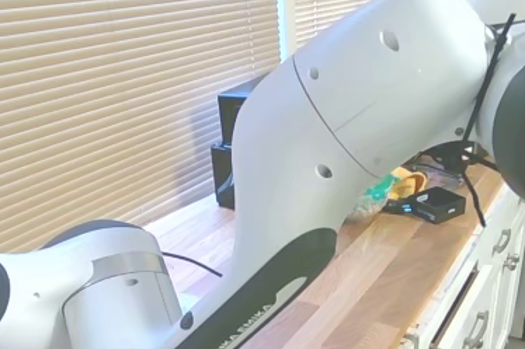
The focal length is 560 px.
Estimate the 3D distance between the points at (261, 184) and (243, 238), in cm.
4.1
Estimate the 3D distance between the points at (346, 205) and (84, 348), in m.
0.241
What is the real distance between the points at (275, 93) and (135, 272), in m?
0.204
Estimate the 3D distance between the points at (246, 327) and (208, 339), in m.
0.029
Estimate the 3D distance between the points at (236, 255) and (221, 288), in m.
0.028
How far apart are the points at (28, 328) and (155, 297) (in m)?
0.100
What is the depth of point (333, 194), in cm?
37.5
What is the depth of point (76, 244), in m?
0.471
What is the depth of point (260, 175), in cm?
37.1
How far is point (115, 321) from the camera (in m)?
0.446
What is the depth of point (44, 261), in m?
0.452
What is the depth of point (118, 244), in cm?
47.5
